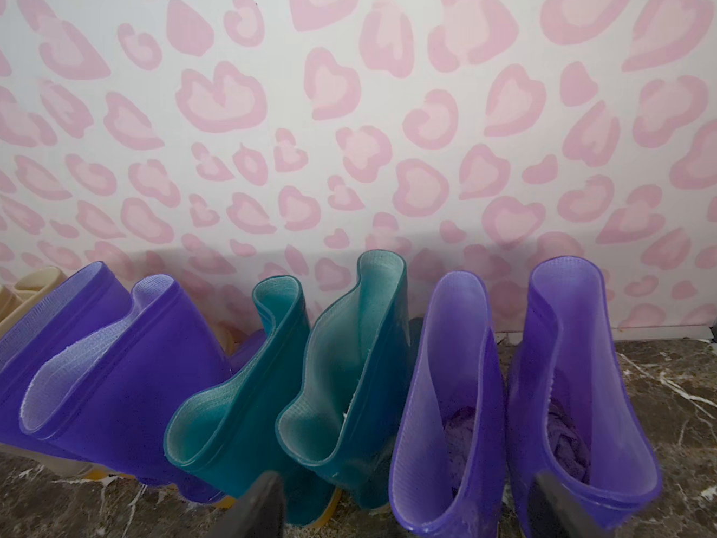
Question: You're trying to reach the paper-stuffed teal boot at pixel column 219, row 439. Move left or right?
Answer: left

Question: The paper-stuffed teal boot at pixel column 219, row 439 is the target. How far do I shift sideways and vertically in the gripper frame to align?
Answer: 122 mm to the left / 106 mm down

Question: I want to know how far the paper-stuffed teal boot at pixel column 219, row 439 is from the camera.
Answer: 242 mm

